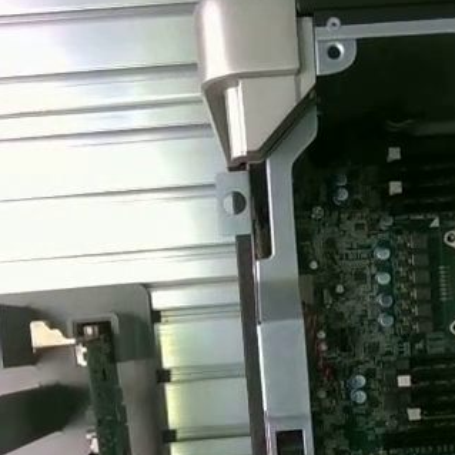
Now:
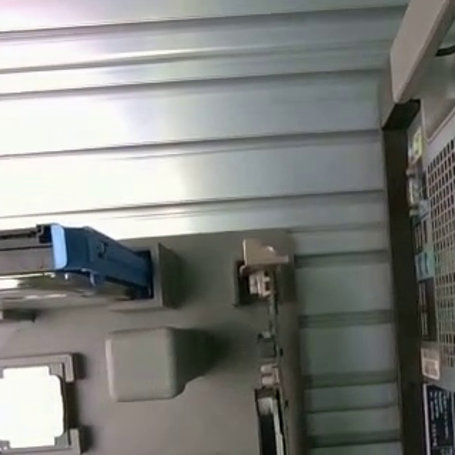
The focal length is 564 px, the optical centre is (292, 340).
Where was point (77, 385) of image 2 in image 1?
out of view
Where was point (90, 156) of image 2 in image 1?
out of view
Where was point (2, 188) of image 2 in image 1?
out of view
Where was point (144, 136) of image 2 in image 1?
[2, 192]
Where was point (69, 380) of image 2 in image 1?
out of view
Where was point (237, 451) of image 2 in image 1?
out of view
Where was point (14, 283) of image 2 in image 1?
out of view
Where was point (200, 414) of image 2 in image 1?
out of view
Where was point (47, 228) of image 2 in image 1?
out of view
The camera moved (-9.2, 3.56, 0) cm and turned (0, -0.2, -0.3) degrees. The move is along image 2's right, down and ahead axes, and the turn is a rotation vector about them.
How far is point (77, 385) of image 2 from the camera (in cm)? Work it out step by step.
In image 1: out of view, so can't triangulate
Depth by eye: about 36.3 cm
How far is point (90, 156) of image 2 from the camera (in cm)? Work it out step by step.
In image 1: out of view, so can't triangulate
Depth by eye: about 36.6 cm
